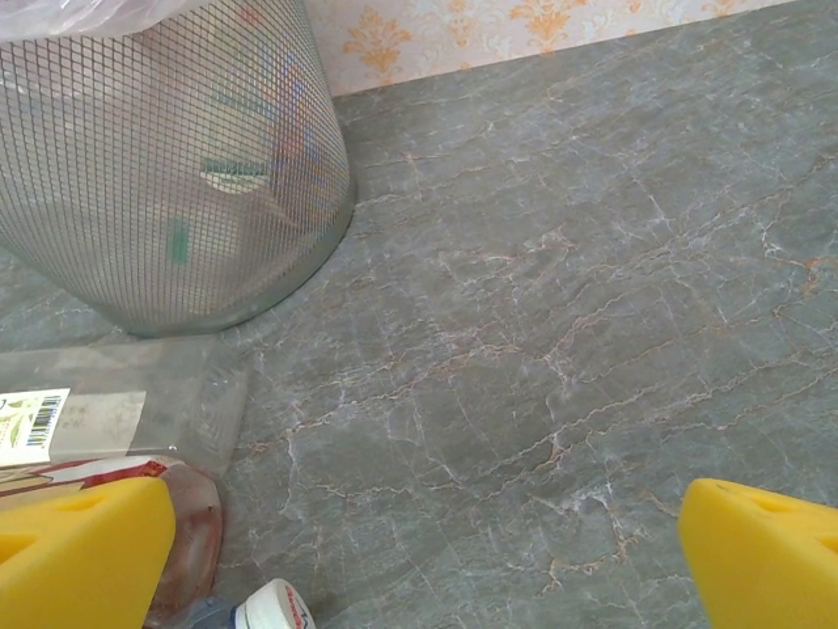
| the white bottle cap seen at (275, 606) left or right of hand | Left |
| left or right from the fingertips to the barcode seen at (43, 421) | Left |
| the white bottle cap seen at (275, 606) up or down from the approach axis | Down |
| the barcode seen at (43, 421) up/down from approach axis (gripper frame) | 86 mm down |
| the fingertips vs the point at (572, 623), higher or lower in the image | Higher |
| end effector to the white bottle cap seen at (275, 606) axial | 59 mm |
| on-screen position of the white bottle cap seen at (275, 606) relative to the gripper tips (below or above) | Below |
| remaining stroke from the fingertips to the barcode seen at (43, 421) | 132 mm |
